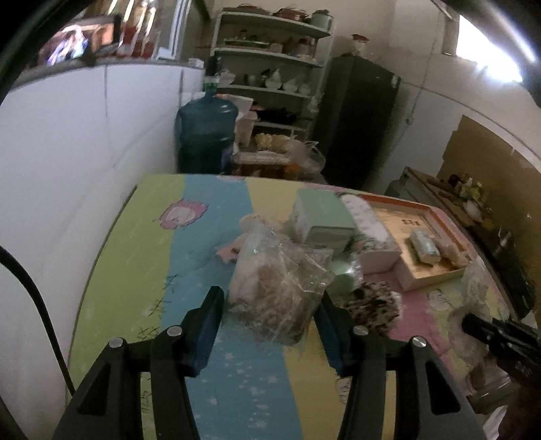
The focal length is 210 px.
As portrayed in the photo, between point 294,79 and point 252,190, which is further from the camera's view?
point 294,79

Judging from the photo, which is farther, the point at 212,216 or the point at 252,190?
the point at 252,190

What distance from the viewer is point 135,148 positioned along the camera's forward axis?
0.364 m

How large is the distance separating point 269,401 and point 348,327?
14.2 centimetres

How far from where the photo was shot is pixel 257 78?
1459 mm

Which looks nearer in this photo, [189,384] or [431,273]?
[189,384]

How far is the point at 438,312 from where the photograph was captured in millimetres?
245

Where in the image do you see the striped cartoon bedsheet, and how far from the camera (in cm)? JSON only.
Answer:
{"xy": [237, 389], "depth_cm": 15.6}

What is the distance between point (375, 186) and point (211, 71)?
6.748 feet

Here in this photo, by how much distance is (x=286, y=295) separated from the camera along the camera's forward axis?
98 mm

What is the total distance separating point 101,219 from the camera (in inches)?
9.96

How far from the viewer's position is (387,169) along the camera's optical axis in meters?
1.886

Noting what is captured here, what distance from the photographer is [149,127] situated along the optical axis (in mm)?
429

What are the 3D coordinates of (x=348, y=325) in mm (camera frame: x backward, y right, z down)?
(-80, 34, 39)

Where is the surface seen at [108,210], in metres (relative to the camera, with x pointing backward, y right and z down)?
(-0.276, -0.275, -0.045)

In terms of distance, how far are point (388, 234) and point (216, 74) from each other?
85.3 centimetres

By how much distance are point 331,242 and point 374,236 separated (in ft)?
0.217

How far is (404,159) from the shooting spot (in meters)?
1.640

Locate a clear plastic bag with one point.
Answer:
[279, 288]
